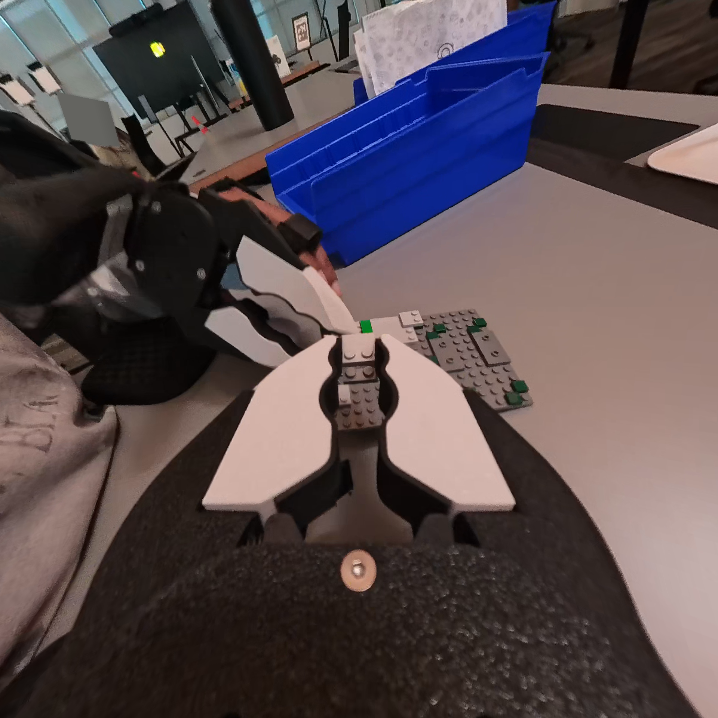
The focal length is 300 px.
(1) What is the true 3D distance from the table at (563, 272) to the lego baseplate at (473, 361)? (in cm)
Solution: 11.7 cm
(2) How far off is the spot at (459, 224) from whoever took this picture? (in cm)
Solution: 34.4 cm
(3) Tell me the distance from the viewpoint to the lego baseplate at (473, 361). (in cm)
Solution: 21.9 cm
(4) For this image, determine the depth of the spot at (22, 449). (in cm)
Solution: 21.7 cm
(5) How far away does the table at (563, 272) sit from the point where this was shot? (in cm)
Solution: 25.0 cm
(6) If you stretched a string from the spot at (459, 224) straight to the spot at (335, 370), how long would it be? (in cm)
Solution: 30.3 cm
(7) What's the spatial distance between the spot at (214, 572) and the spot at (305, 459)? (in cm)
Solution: 2.8 cm
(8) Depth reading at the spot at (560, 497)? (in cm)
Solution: 6.4 cm
